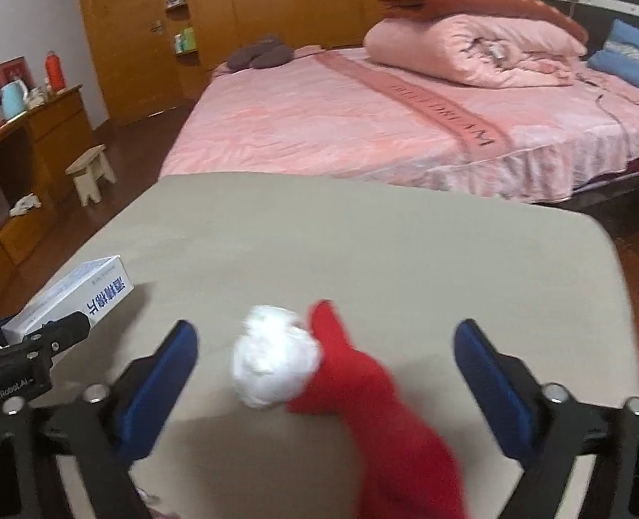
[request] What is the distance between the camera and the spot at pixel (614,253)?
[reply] 0.229 metres
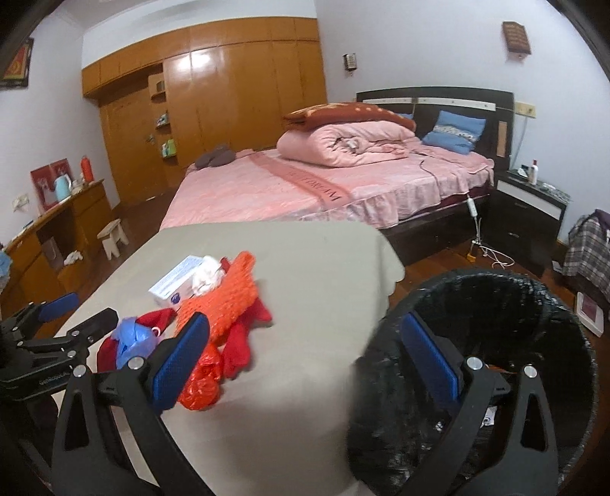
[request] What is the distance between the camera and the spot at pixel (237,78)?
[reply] 2.417 metres
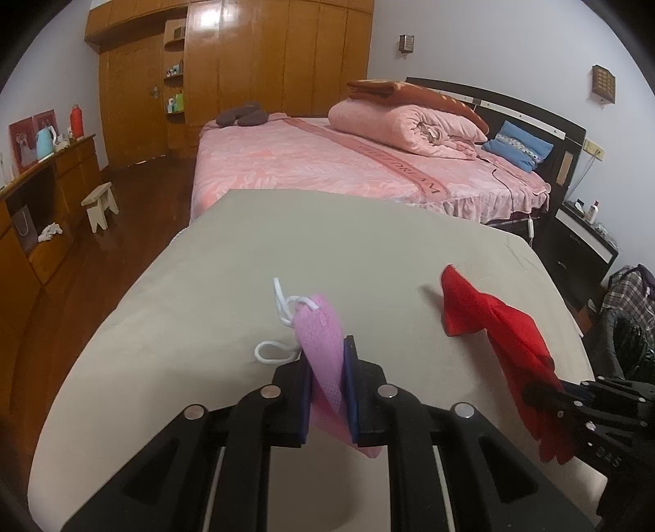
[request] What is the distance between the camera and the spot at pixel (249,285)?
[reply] 0.231 metres
